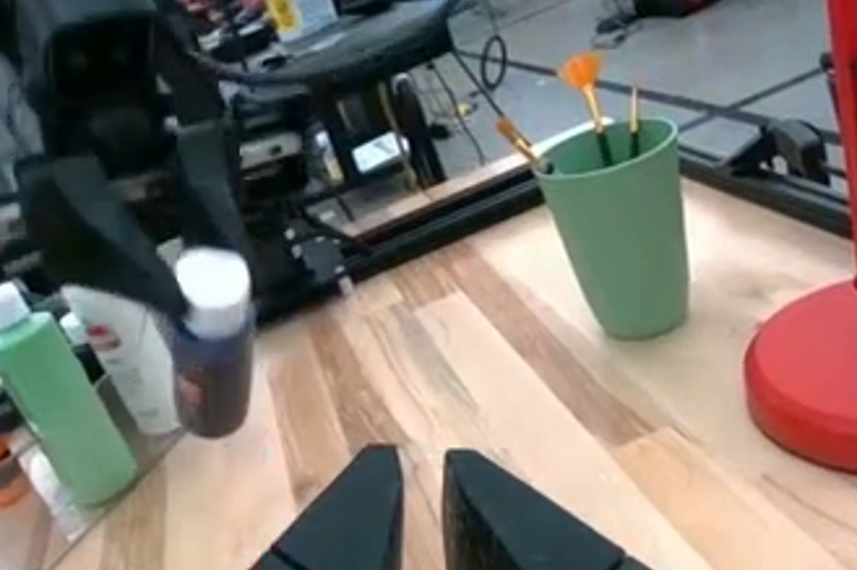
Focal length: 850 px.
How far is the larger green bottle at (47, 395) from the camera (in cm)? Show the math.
Actual size: about 4.9 cm
Opposite edges: (21, 411), (84, 374)
Apparent size = sqrt((84 - 21)^2 + (411 - 374)^2) = 73 px
Depth = focal length * actual size / apparent size = 850 * 4.9 / 73 = 57.1 cm
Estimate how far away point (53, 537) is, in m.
0.594
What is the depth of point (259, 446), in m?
0.601
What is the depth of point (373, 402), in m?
0.600
